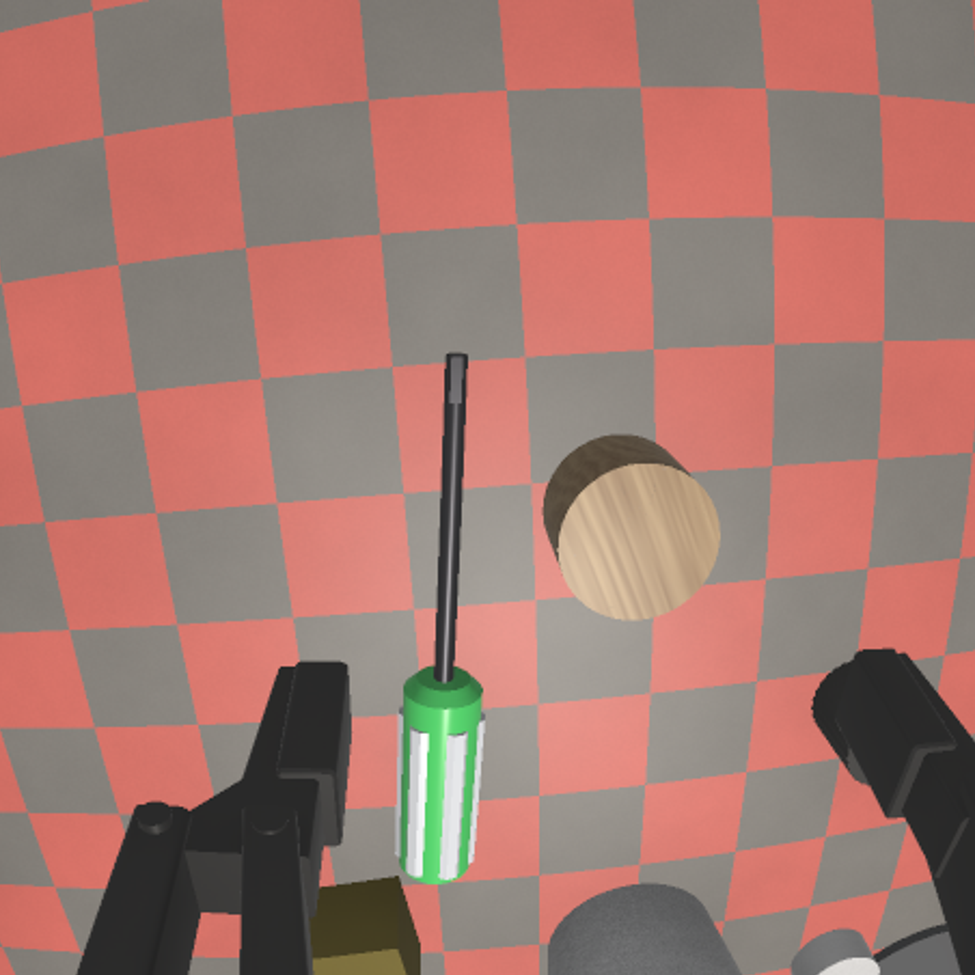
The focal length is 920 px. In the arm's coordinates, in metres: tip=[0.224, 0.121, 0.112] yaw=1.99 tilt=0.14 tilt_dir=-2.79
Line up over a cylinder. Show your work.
Cylinder: pixel (630, 527)
Spot straight below the gripper: (567, 584)
Offset right in the image ≈ 0.013 m
Offset up in the image ≈ 0.013 m
Image right, in the arm's axes = (cos(yaw), sin(yaw)) = (cos(1.99), sin(1.99)) = (-0.407, 0.913)
Image up, in the arm's axes = (-sin(yaw), cos(yaw)) = (-0.913, -0.407)
Move = offset right × image right + offset up × image up = 0.013 × (-0.407, 0.913) + 0.013 × (-0.913, -0.407) = (-0.017, 0.007) m
New position = tip + move = (0.224, 0.121) + (-0.017, 0.007) = (0.207, 0.128) m
Distance to move = √((-0.017)² + 0.007²) = 0.018 m
Lined up before the move (within 0.02 m)? 0.018 < 0.02, so yes
